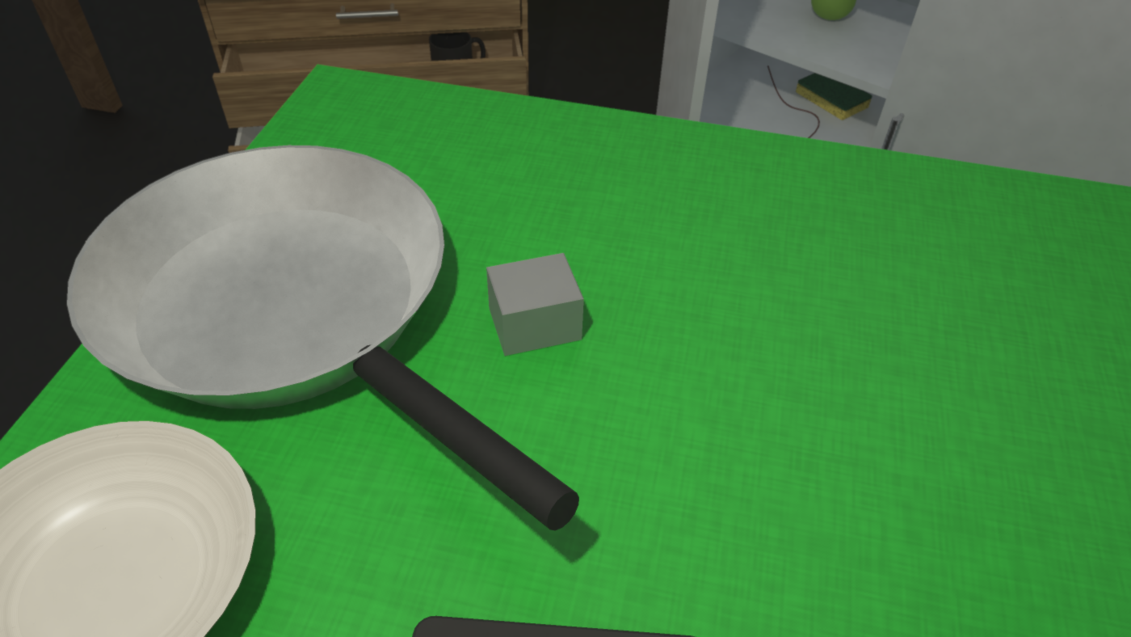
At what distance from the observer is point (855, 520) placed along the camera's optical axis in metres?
0.48

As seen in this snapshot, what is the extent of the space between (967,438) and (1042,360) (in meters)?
0.10

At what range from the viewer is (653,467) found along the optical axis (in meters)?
0.50

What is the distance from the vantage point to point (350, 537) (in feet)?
1.53

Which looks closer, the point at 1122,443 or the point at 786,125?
the point at 1122,443

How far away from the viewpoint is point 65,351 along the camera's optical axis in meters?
1.54

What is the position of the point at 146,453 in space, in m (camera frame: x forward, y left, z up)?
(0.476, 0.238, -0.076)

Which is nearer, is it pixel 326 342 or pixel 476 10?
pixel 326 342

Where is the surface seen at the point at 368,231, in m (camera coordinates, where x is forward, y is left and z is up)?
(0.635, 0.149, 0.066)

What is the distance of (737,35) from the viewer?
132.6 cm

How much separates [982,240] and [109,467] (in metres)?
0.62

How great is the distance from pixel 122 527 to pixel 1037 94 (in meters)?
1.14

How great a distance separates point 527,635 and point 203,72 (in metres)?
2.16

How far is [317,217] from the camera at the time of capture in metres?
0.65

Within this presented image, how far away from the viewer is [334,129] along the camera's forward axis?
2.397 feet

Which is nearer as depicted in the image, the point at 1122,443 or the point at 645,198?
the point at 1122,443

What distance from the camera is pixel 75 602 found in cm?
43.4
